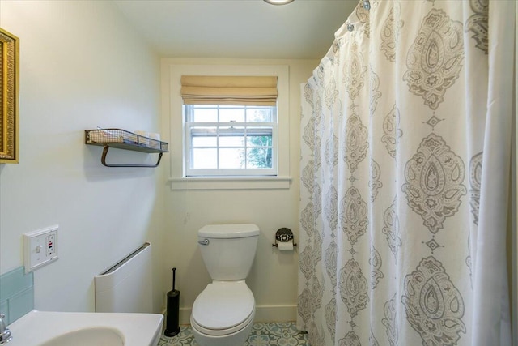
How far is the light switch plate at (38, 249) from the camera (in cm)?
76.2
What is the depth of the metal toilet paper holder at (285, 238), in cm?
184.1
